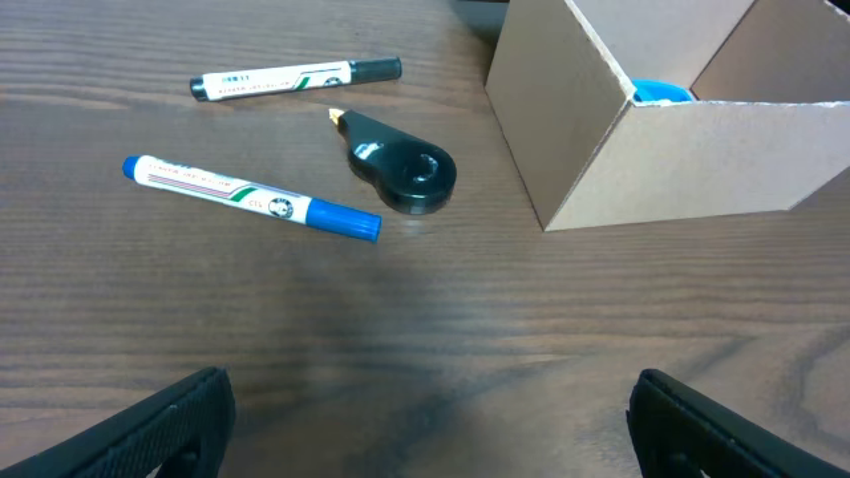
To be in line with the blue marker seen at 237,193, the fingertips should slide 10.0cm left.
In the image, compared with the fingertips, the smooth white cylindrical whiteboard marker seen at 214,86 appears higher.
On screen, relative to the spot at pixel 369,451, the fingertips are higher.
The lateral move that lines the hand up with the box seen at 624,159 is 9.7cm right.
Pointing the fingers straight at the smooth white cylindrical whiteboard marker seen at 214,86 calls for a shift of 13.3cm left and 4.0cm up.
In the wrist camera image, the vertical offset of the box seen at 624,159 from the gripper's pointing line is 1.5cm up.
